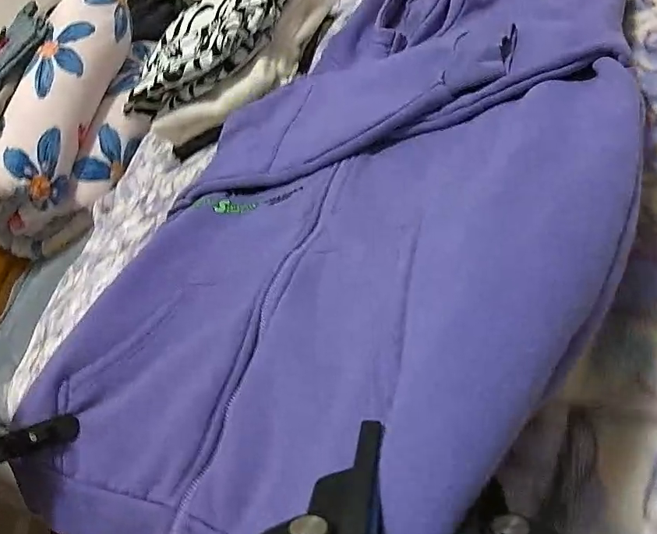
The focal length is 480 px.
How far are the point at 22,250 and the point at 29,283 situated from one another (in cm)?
12.4

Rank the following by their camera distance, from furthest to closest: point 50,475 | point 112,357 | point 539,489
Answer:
point 112,357
point 50,475
point 539,489

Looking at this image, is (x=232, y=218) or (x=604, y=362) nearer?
(x=604, y=362)

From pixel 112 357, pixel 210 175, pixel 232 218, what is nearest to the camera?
pixel 112 357

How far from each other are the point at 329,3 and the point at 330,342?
0.718 m

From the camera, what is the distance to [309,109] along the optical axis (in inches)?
18.07

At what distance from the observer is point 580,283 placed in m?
0.132

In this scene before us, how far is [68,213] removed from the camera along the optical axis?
1004 mm

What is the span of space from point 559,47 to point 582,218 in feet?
0.669

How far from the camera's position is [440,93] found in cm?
33.1

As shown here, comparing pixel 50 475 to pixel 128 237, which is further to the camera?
pixel 128 237

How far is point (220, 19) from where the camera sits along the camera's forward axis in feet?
2.286

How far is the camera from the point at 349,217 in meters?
0.310

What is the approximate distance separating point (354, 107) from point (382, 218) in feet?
0.513

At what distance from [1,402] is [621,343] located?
0.998 meters

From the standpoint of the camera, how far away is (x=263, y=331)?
274 mm

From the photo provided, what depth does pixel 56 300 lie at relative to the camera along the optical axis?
800mm

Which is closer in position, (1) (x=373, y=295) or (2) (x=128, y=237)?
(1) (x=373, y=295)

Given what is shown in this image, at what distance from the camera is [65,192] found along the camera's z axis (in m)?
0.949

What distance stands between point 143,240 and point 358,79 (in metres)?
0.385

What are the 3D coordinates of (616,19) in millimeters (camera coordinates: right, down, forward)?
(211, -200, 284)

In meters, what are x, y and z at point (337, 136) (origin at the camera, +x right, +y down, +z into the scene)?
(0.005, -0.109, 0.387)

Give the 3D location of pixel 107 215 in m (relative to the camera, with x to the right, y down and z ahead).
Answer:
(-0.451, -0.110, 0.896)
